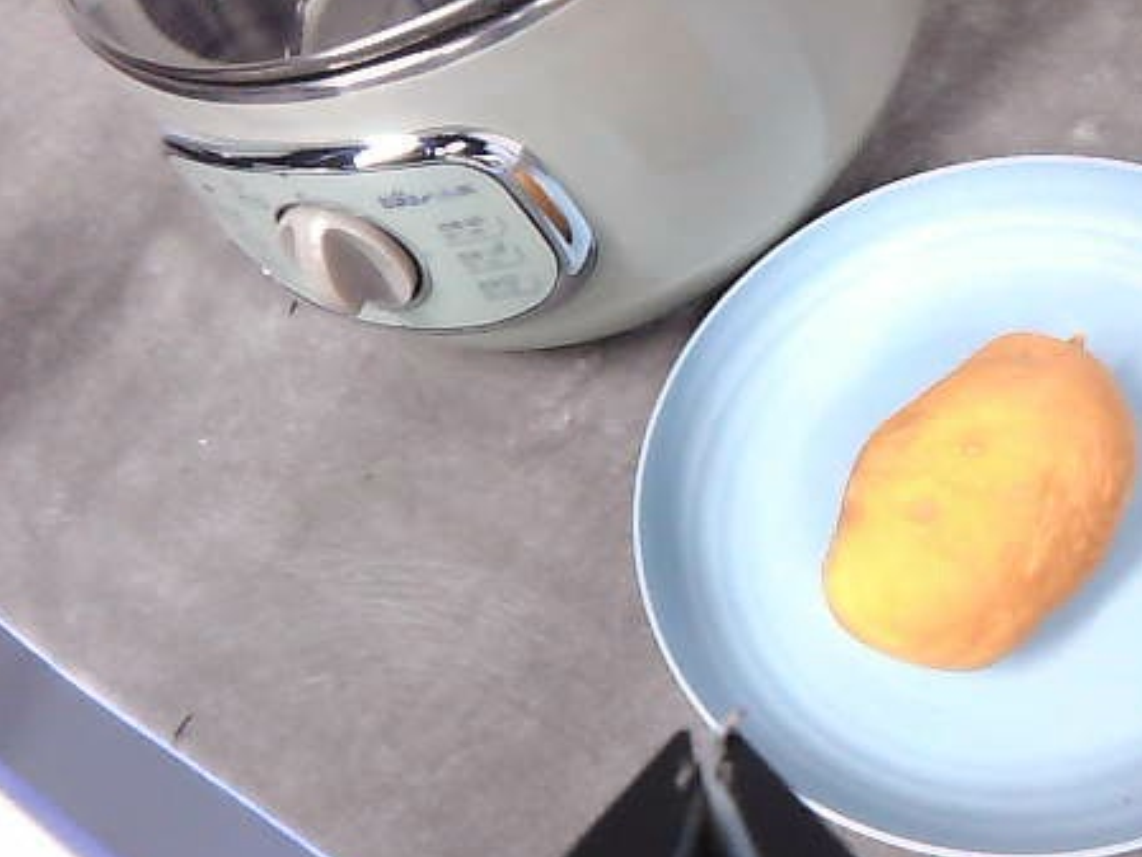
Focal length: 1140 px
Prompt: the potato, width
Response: roughly 0.060m

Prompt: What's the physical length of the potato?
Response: roughly 0.090m

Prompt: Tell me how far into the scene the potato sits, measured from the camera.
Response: roughly 0.266m

